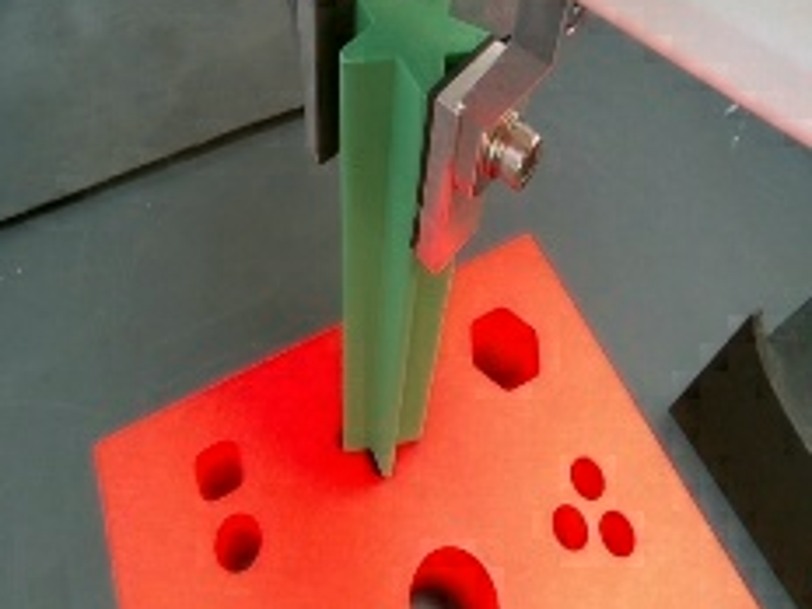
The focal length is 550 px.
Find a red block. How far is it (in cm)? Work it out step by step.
Pixel: (589, 582)
Endpoints: (103, 486), (680, 486)
Size in pixels = 680 − 103 = 577 px
True size ≈ 24.7 cm
Depth = focal length × true size ÷ size in pixels = 550 × 24.7 ÷ 577 = 23.5 cm
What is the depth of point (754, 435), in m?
0.26
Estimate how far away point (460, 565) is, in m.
0.23
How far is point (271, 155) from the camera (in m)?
0.39
